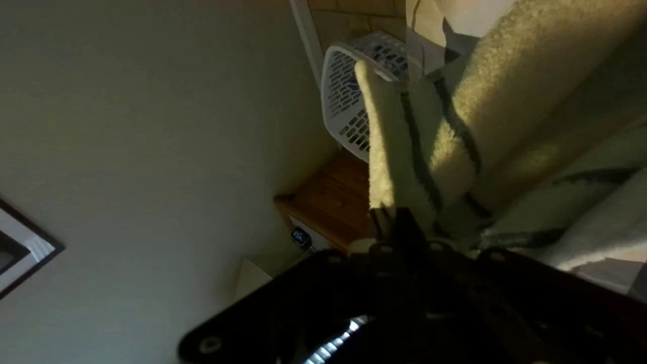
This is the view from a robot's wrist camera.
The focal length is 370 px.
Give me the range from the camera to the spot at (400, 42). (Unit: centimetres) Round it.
153 cm

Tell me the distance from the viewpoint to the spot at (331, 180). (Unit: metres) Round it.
1.96 m

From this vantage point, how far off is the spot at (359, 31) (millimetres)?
1754 mm

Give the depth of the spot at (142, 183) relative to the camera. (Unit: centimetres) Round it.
147 cm

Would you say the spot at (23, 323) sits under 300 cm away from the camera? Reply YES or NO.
YES

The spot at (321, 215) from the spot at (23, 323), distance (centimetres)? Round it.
119 cm

